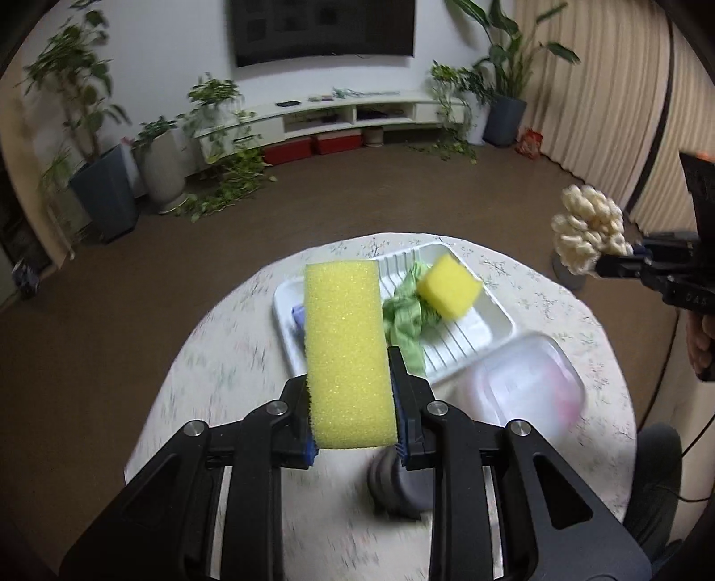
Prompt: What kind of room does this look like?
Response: It looks like a living room with a wall-mounted screen, a low white cabinet and potted plants.

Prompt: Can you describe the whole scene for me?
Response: A black gripper holds a long yellow sponge above a pale, patterned round table, where a white tray holds a green cloth and another yellow sponge. A second gripper on the right holds a cream-coloured, bobbly object. Behind the table are a brown floor, potted plants, a low white cabinet and a dark screen on the wall.

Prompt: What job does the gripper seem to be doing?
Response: Moving cleaning items

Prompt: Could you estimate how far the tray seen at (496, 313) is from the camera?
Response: 334 mm

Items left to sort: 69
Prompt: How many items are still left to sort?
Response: There are 69 items left to sort.

